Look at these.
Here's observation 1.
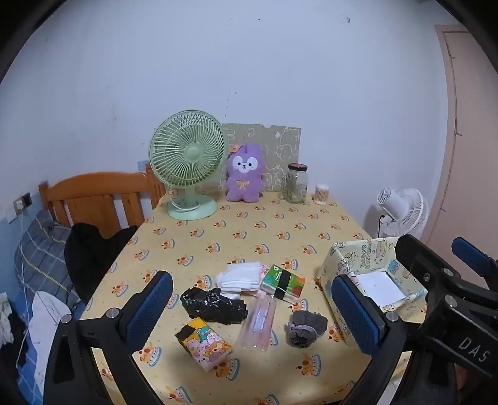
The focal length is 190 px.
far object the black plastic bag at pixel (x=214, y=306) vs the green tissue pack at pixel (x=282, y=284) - the green tissue pack
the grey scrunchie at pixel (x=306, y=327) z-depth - 23.1 cm
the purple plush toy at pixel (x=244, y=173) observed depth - 68.2 cm
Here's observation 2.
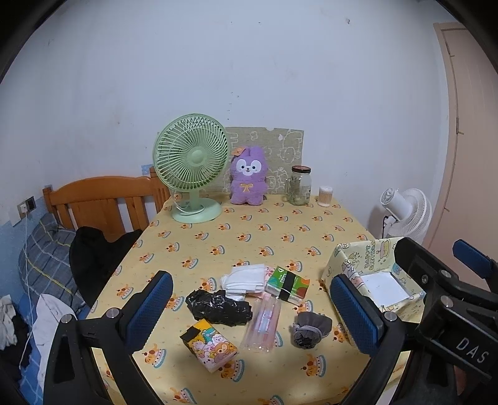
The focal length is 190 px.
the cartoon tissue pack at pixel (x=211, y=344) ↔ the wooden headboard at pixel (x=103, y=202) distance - 88.8 cm
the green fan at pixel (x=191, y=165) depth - 46.0 cm
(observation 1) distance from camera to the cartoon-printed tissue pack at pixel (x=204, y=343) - 22.0 cm
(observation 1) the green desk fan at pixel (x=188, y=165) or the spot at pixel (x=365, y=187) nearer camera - the green desk fan at pixel (x=188, y=165)
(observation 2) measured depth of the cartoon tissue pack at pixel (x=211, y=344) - 21.9 cm
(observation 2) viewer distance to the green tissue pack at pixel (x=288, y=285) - 32.0 cm
